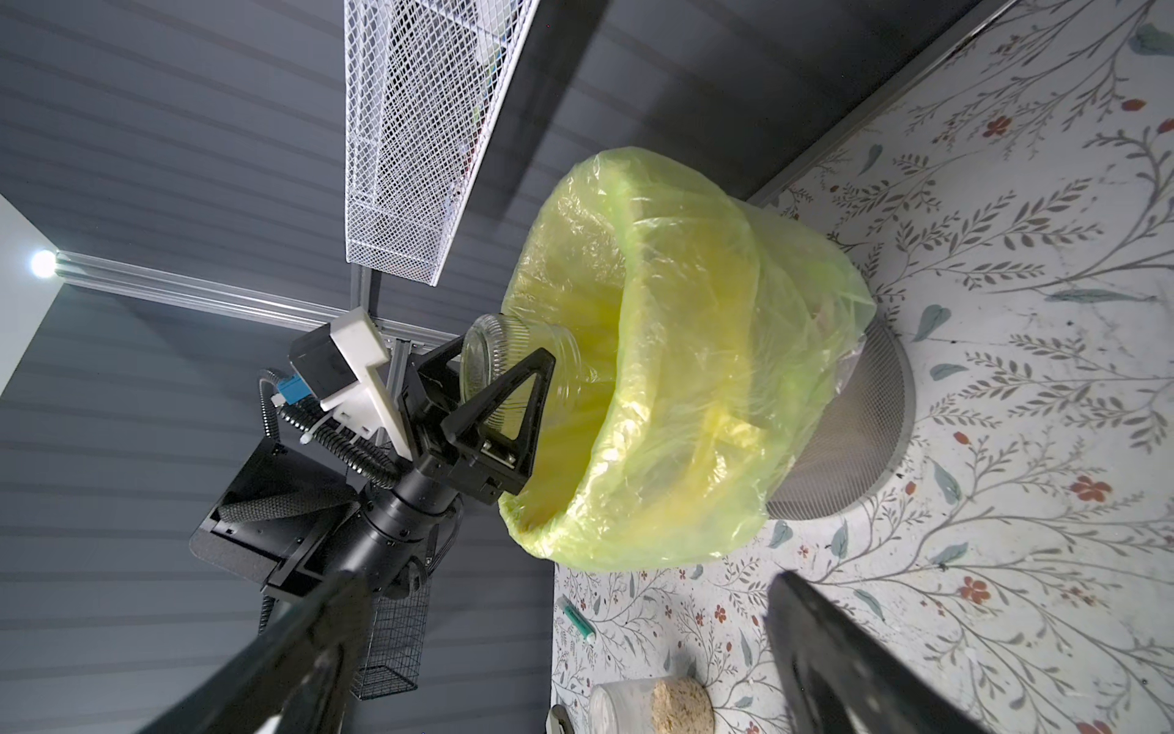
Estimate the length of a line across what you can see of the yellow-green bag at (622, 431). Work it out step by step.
Actual size ≈ 21.1 cm
Edges: (557, 561), (738, 201)
Size in the image = √((738 - 557)² + (561 - 201)²) = 403 px
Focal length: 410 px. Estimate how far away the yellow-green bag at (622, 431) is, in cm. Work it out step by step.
Depth = focal length · actual size / size in the image = 410 · 21.1 / 403 = 21.5 cm
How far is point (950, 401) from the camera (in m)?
0.311
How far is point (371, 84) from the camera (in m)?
0.399
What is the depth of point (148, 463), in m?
0.681
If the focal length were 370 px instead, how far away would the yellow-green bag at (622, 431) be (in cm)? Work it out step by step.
Depth = focal length · actual size / size in the image = 370 · 21.1 / 403 = 19.4 cm
